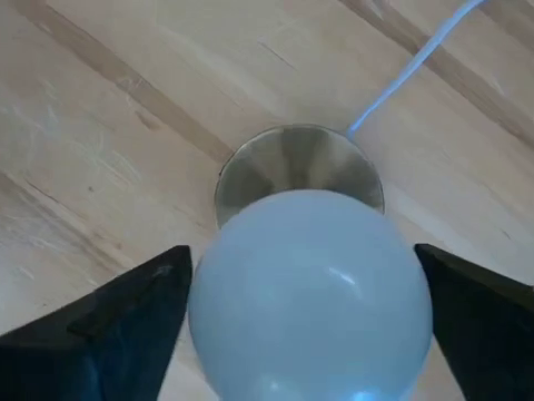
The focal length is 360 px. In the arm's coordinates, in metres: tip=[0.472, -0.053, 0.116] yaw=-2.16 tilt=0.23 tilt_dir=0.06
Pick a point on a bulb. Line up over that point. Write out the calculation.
Bulb: at (307, 295)
Going straight down, the gripper lands at: (306, 261)
Error right in the image ≈ 0.002 m
Error up in the image ≈ 0.001 m
Image right, in the arm's axes = (cos(yaw), sin(yaw)) = (cos(-2.16), sin(-2.16)) = (-0.556, -0.831)
Image up, in the arm's axes = (-sin(yaw), cos(yaw)) = (0.831, -0.556)
Move = error right * image right + error up * image up = 0.002 * (-0.556, -0.831) + 0.001 * (0.831, -0.556) = (0.000, -0.002) m
Goal = tip + move = (0.472, -0.053) + (0.000, -0.002) = (0.472, -0.055) m
Length of the move = sqrt(0.000^2 + (-0.002)^2) = 0.002 m
Lined up before moving (within 0.02 m)? 0.002 < 0.02, so yes
